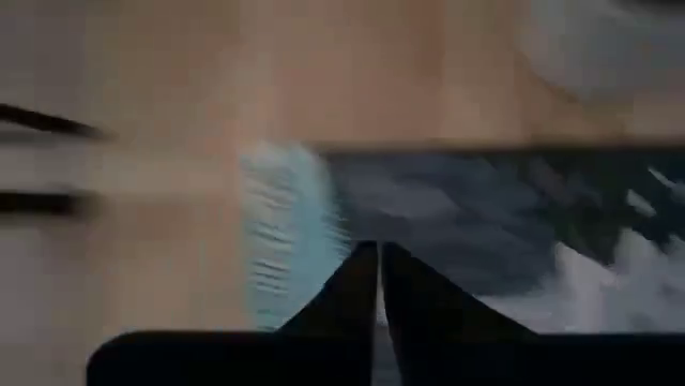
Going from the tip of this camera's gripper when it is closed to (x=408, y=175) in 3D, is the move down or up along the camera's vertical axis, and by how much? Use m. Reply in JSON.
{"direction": "up", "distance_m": 0.031}

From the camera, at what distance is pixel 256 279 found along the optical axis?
22.4 cm

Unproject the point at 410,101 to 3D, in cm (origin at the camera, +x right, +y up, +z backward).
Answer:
(3.7, 5.4, -19.7)

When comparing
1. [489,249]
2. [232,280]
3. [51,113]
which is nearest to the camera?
[489,249]

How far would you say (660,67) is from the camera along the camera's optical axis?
0.16 metres

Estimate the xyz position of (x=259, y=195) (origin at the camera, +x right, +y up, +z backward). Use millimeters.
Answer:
(-55, 0, -225)

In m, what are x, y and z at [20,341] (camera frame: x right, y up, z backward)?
(-0.280, -0.125, -0.297)

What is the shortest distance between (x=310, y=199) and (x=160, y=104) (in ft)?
0.46

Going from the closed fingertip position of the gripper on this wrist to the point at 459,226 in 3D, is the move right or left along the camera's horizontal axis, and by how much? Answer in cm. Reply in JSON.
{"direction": "right", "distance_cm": 5.2}

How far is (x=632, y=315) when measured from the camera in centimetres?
16.1

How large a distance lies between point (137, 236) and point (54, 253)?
0.09 meters

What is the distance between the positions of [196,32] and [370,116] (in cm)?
14.6

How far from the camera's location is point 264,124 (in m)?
0.23

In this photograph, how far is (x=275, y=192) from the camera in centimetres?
22.1

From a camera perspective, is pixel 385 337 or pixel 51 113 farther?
pixel 51 113

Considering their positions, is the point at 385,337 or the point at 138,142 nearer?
the point at 385,337

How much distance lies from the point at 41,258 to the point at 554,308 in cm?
38.4

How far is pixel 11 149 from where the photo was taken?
31.2 centimetres

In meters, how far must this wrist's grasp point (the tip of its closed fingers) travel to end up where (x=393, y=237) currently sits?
0.09

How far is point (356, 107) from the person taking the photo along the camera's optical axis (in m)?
0.21

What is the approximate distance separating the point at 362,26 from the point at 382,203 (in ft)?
0.35

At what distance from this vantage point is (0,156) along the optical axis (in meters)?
0.32

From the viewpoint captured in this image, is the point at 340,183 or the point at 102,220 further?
the point at 102,220

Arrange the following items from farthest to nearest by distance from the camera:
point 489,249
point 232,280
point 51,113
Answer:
1. point 51,113
2. point 232,280
3. point 489,249

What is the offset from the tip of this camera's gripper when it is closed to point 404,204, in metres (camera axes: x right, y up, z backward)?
(0.023, 0.014, -0.087)

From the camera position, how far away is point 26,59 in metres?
0.30

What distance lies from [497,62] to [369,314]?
0.558 ft
